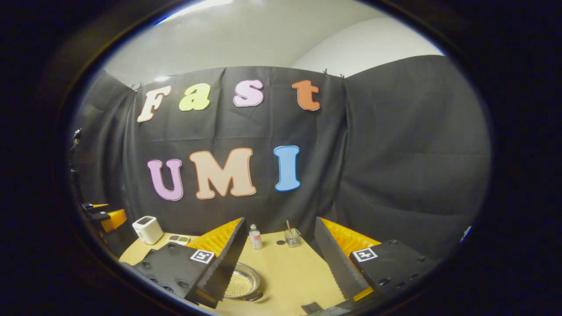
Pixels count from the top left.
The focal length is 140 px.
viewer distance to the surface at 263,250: 25.7in
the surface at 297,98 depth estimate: 37.2in
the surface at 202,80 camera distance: 28.7in
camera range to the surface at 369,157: 32.2in
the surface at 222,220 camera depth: 31.1in
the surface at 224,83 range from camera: 30.9in
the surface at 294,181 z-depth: 36.6in
